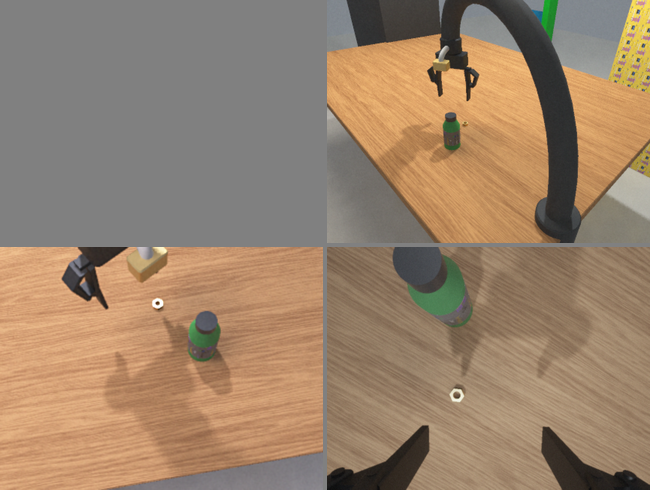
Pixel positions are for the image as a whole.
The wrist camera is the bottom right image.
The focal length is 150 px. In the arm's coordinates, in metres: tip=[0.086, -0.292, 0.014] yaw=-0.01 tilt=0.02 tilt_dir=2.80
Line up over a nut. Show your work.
Nut: pixel (454, 397)
Spot straight below the gripper: (487, 403)
Error right in the image: about -0.043 m
Error up in the image: about 0.010 m
Image right, in the arm's axes = (cos(yaw), sin(yaw)) = (cos(-0.01), sin(-0.01)) = (1.000, -0.010)
Image up, in the arm's axes = (-sin(yaw), cos(yaw)) = (0.010, 1.000)
Move = error right * image right + error up * image up = -0.043 * (1.000, -0.010) + 0.010 * (0.010, 1.000) = (-0.043, 0.010) m
New position = tip + move = (0.086, -0.292) + (-0.043, 0.010) = (0.043, -0.282) m
Distance to move = sqrt((-0.043)^2 + 0.010^2) = 0.044 m
Lined up to begin with (within 0.02 m)? 0.044 >= 0.02, so no
